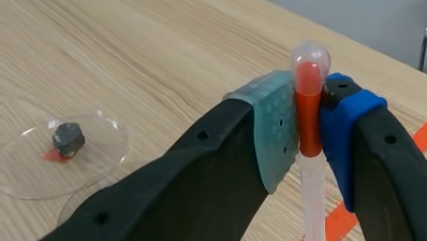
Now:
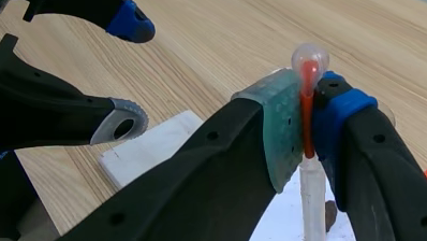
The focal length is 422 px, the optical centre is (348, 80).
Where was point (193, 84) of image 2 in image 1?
out of view
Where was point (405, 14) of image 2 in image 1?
[277, 36]
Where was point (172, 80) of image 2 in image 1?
out of view
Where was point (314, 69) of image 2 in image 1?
moved
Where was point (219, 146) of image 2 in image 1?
on the gripper
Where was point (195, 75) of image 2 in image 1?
out of view
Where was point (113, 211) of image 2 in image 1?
on the gripper
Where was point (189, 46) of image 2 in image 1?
out of view
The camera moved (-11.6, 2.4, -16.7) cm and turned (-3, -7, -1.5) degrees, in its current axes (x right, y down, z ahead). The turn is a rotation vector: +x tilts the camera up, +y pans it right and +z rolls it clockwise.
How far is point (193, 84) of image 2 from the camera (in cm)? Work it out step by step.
Match in image 1: out of view, so can't triangulate
Depth ≈ 52.5 cm
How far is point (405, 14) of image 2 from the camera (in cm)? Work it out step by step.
Match in image 1: (277, 36)
Lens distortion: small
With the camera's turn undone = (277, 36) rotated by (3, 7, 1.5) degrees = (330, 13)
Shift in x = 330 - 405 = -75 px
Pixels from centre = 330 - 348 = -18 px
Depth = (focal length × move right - pixels from centre × move ahead) / shift = (422 × (-11.6) - (-18) × (-16.7)) / (-75) = (-4895.2 - 300.6) / (-75) = -5195.8 / (-75) = 69.3 cm
